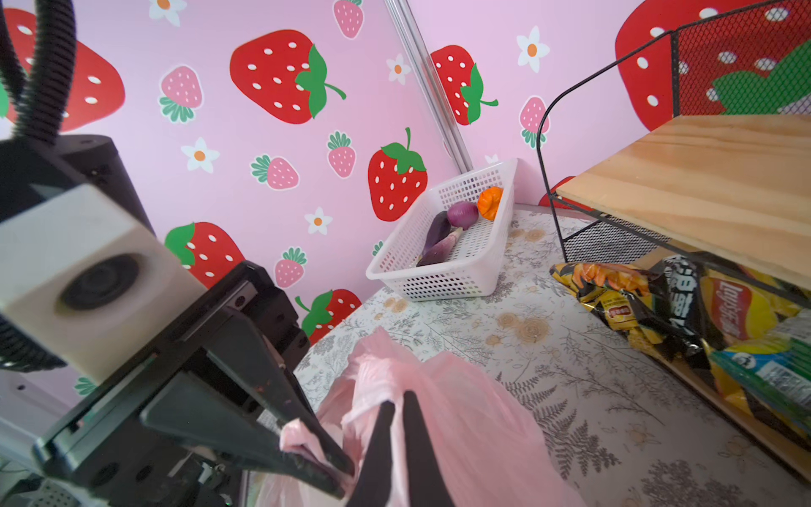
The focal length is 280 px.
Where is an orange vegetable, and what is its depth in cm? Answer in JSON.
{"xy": [491, 196], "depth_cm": 63.3}
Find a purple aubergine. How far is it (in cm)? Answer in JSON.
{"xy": [437, 254], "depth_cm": 61.7}
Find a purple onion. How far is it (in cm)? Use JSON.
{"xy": [463, 213], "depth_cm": 67.4}
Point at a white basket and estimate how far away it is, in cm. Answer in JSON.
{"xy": [466, 277], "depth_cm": 46.0}
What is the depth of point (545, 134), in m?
0.55
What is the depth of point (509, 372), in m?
0.37
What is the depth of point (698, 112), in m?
0.34
